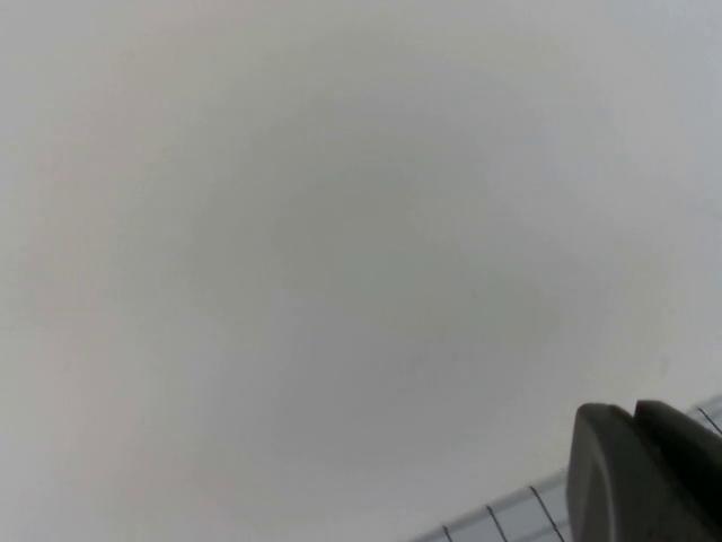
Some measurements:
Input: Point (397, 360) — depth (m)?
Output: 0.575 m
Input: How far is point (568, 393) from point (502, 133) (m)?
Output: 0.288 m
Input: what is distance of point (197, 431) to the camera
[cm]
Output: 55.5 cm
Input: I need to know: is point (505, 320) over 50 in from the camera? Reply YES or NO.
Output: NO
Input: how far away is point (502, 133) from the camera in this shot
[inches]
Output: 19.3 in
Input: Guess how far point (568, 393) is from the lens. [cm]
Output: 65.7 cm
